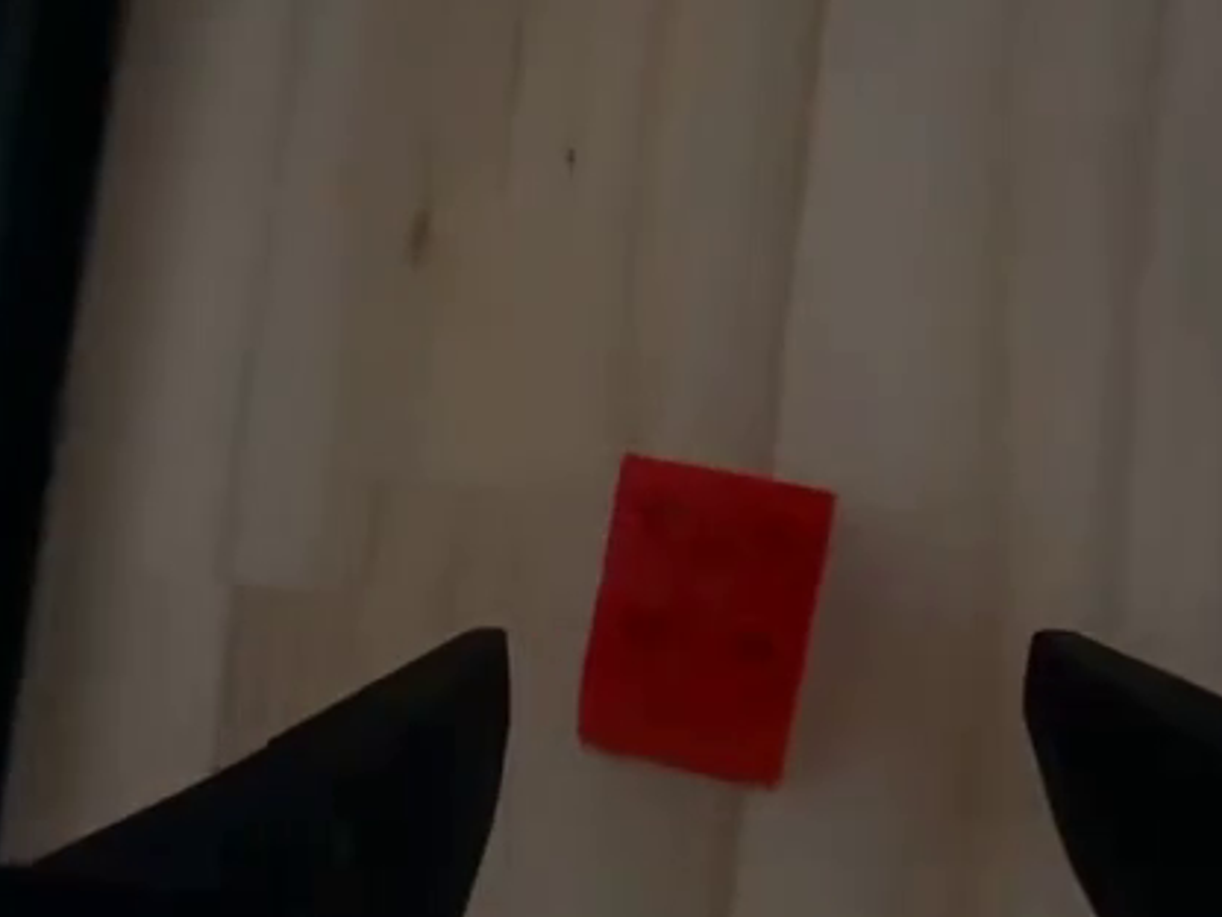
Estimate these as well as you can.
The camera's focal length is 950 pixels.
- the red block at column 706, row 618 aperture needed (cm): 3.1
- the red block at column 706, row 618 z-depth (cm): 13.6
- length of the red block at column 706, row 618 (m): 0.046
